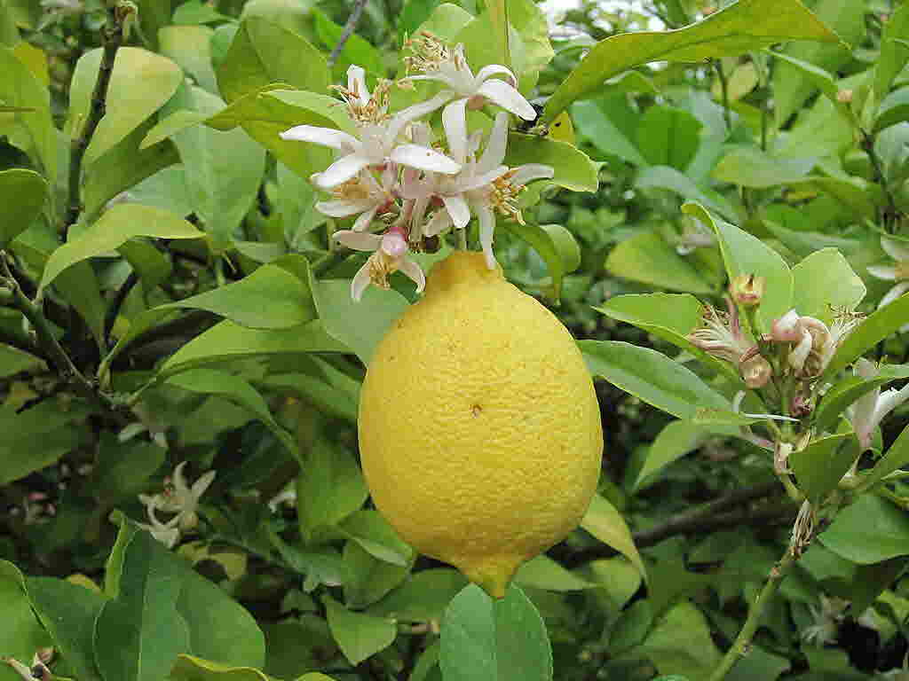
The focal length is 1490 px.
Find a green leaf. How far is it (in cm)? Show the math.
Pixel: (217, 165)
Edge pixels: (194, 87), (231, 239)
Span in the image = sqrt((231 - 194)^2 + (239 - 87)^2) = 156 px
Actual span: about 5.9 cm
Depth = focal length * actual span / span in the image = 1490 * 5.9 / 156 = 56.4 cm
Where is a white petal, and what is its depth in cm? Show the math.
Pixel: (322, 137)
Edge pixels: (280, 133), (359, 143)
Span in the image = sqrt((359 - 280)^2 + (143 - 133)^2) = 80 px
Actual span: about 2.1 cm
Depth = focal length * actual span / span in the image = 1490 * 2.1 / 80 = 39.1 cm
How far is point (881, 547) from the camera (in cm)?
54.5
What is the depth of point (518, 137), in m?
0.427
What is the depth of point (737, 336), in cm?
44.9
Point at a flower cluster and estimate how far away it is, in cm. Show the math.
Pixel: (417, 167)
Edge pixels: (351, 293), (499, 66)
Span in the image = sqrt((499 - 351)^2 + (293 - 66)^2) = 271 px
Actual span: about 7.3 cm
Depth = focal length * actual span / span in the image = 1490 * 7.3 / 271 = 40.1 cm
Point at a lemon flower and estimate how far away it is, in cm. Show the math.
Pixel: (371, 136)
Edge pixels: (280, 135), (460, 167)
Span in the image = sqrt((460 - 280)^2 + (167 - 135)^2) = 183 px
Actual span: about 4.8 cm
Depth = focal length * actual span / span in the image = 1490 * 4.8 / 183 = 39.1 cm
